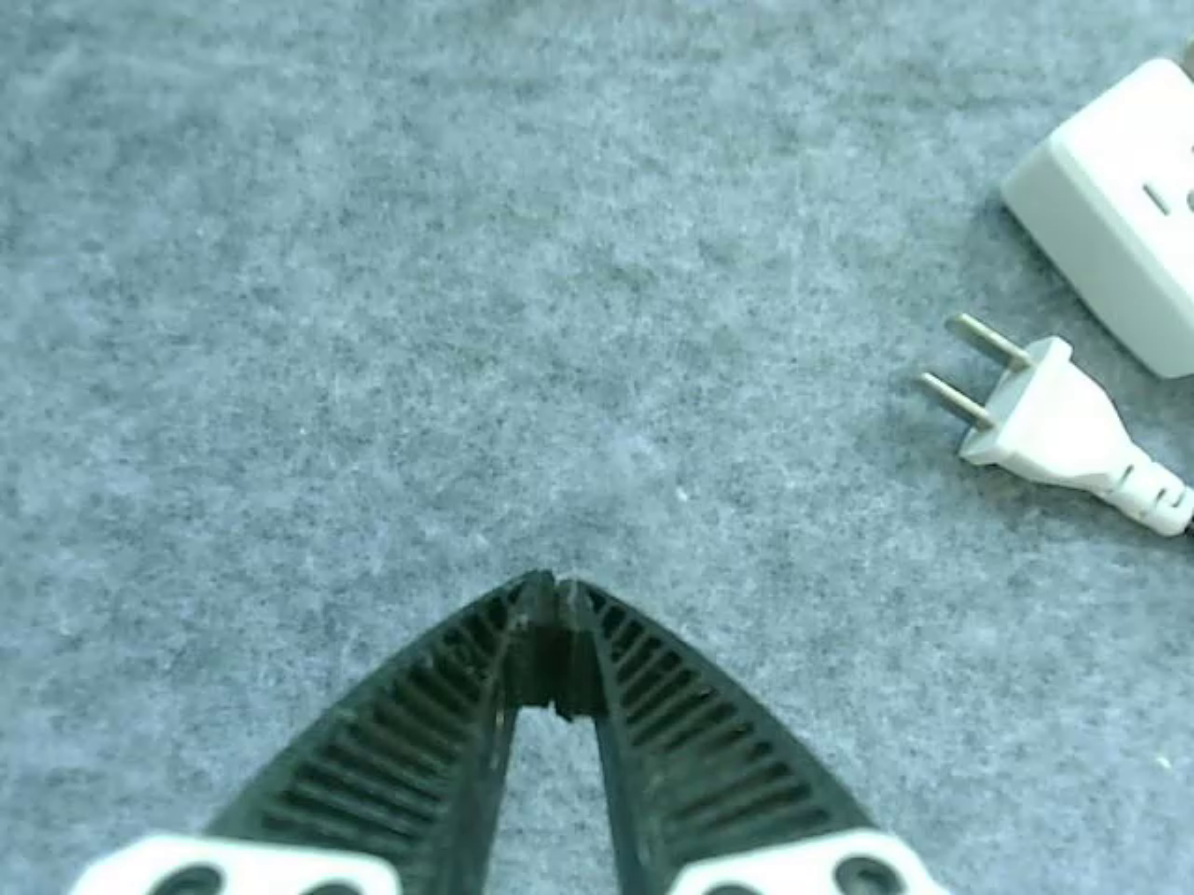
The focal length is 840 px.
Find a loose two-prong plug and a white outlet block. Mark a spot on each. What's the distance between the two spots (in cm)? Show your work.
Loose two-prong plug: pixel (1045, 420), depth ≈ 14.0 cm
White outlet block: pixel (1120, 196), depth ≈ 13.8 cm
Gap in the image plane ≈ 3.8 cm
Depth gap = 14.0 - 13.8 = 0.2 cm
Straight-line distance = √(gap in the image plane² + depth gap²) = √(3.8² + 0.2²) = 3.8 cm
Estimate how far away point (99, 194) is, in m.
0.155
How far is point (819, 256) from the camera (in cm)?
15.7
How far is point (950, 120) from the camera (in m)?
0.163
